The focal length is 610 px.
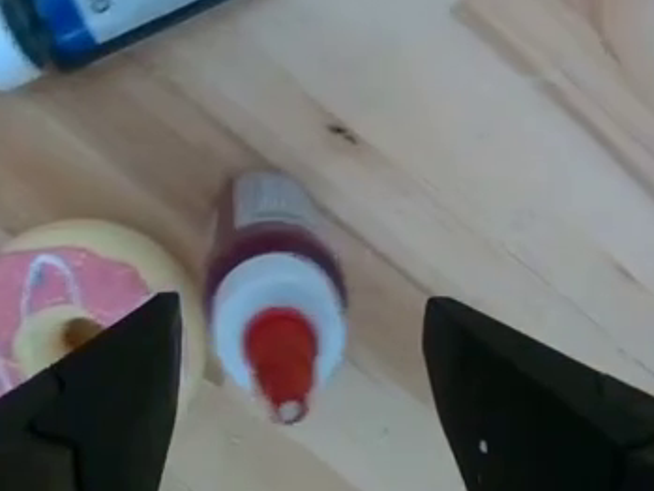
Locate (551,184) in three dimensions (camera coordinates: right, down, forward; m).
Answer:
(0.079, -0.022, 0.227)

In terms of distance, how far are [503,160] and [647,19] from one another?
6.4cm

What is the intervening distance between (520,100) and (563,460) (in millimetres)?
166

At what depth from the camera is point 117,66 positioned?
193 millimetres

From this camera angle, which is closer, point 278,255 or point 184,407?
point 278,255

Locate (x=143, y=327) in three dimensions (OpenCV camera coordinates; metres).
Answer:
(-0.027, 0.012, 0.088)

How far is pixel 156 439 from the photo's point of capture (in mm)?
86

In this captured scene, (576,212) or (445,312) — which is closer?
(445,312)

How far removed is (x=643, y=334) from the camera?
0.250 m

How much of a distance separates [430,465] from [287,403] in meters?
0.162

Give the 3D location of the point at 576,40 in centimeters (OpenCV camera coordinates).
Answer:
(8.2, -6.9, 21.2)

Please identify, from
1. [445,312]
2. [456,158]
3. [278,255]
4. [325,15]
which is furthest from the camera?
[456,158]

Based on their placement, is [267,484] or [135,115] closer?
[135,115]

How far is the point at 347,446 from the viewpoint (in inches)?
9.81

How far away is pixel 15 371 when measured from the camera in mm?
189

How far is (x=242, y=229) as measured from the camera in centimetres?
15.0

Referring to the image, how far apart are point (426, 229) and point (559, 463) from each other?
15.6 centimetres

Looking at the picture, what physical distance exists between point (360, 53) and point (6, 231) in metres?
0.138

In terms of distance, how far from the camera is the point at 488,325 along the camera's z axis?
9.6 cm

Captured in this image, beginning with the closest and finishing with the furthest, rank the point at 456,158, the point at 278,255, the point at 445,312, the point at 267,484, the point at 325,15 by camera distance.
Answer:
the point at 445,312 → the point at 278,255 → the point at 325,15 → the point at 456,158 → the point at 267,484

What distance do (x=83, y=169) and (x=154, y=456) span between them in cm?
14.2

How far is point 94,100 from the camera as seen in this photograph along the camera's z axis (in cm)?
19.5

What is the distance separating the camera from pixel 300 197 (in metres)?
0.204
